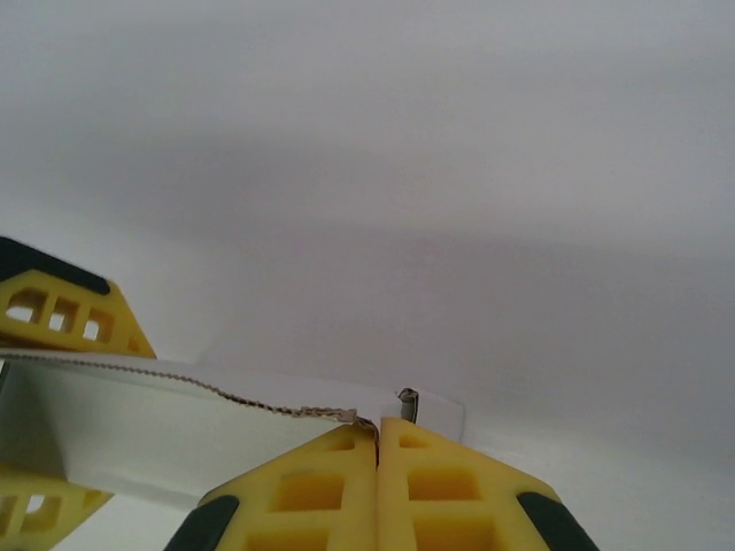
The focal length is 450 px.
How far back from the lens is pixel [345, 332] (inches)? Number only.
9.1
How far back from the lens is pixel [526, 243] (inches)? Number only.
8.6
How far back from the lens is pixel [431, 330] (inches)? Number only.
8.6
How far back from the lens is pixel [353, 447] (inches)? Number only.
3.2
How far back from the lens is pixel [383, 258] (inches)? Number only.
9.4
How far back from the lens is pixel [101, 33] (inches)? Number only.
15.5
